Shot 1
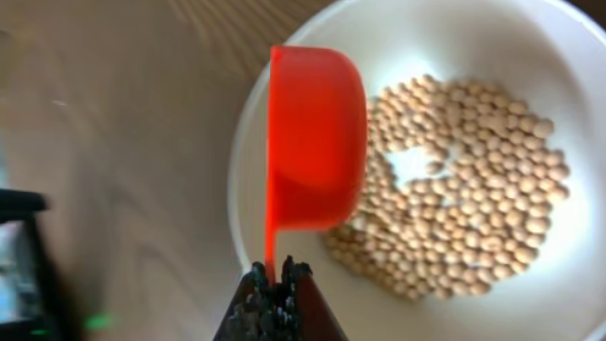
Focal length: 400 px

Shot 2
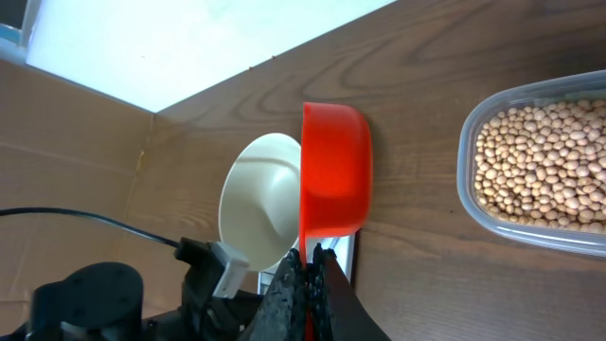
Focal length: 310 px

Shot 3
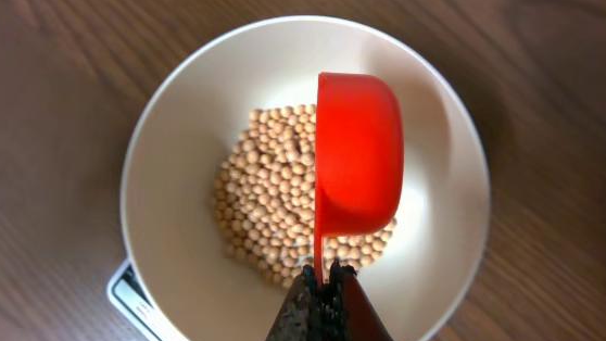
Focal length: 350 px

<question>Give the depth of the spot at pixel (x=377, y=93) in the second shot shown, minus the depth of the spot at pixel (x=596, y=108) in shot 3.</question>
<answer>0.175 metres</answer>
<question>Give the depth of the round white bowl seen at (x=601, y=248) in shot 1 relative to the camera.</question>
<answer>0.149 metres</answer>
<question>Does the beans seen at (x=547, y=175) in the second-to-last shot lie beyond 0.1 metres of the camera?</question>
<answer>yes</answer>
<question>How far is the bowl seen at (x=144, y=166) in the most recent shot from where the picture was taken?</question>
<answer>0.176 metres</answer>
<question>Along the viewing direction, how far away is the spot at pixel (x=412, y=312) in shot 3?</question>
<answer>0.161 metres</answer>
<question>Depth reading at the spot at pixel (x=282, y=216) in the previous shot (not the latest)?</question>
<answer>0.431 metres</answer>
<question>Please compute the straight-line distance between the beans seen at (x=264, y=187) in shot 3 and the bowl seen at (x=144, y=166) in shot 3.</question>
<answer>0.071 metres</answer>
